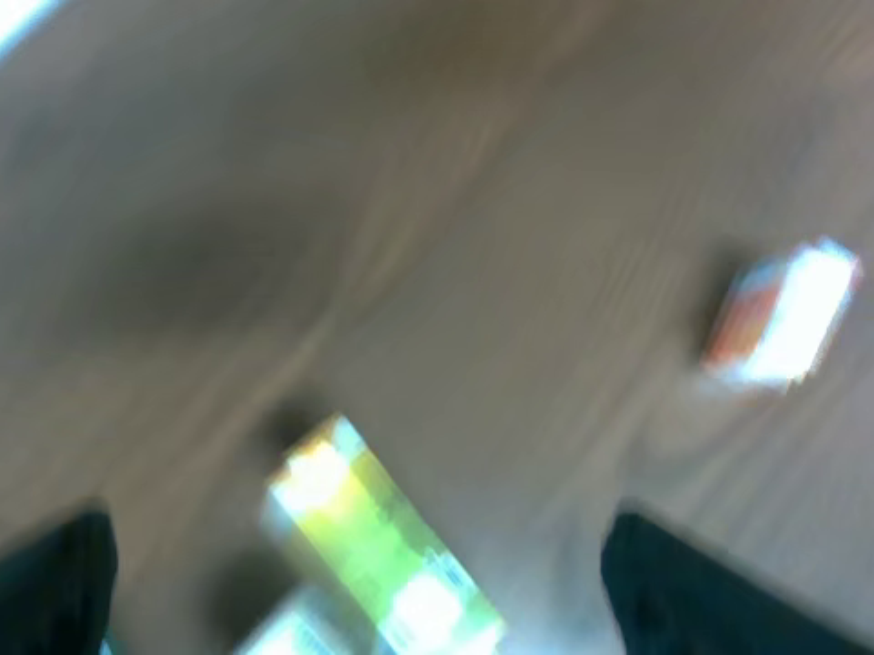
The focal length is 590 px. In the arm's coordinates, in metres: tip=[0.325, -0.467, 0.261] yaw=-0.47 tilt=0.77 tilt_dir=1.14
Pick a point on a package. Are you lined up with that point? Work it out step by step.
Package: pixel (343, 521)
Where the gripper would land, going straight down: (360, 525)
Error right in the picture ≈ -0.009 m
Error up in the picture ≈ 0.001 m
Picture right, in the arm's axes = (cos(yaw), sin(yaw)) = (cos(-0.47), sin(-0.47)) = (0.892, -0.453)
Picture up, in the arm's axes = (-sin(yaw), cos(yaw)) = (0.453, 0.892)
Move = error right · picture right + error up · picture up = -0.009 · (0.892, -0.453) + 0.001 · (0.453, 0.892) = (-0.008, 0.005) m
Target = tip + move = (0.325, -0.467) + (-0.008, 0.005) = (0.317, -0.462) m
Distance to move = √((-0.008)² + 0.005²) = 0.009 m
Lined up (within 0.02 m)? 0.009 < 0.02, so yes
